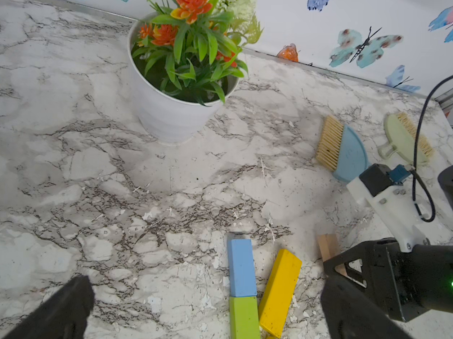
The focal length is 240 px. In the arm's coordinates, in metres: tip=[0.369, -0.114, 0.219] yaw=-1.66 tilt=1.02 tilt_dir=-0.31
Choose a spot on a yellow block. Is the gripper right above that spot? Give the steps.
Yellow block: pixel (277, 297)
Going straight down, the gripper lands at: (143, 292)
Error right in the picture ≈ 0.158 m
Error up in the picture ≈ -0.006 m
Picture right, in the arm's axes = (cos(yaw), sin(yaw)) = (cos(-1.66), sin(-1.66)) = (-0.089, -0.996)
Picture up, in the arm's axes = (-sin(yaw), cos(yaw)) = (0.996, -0.089)
Move = error right · picture right + error up · picture up = 0.158 · (-0.089, -0.996) + (-0.006) · (0.996, -0.089) = (-0.020, -0.157) m
Target = tip + move = (0.369, -0.114) + (-0.020, -0.157) = (0.349, -0.271) m
Length of the move = √((-0.020)² + (-0.157)²) = 0.158 m
Lined up (within 0.02 m)? 0.158 ≥ 0.02, so no
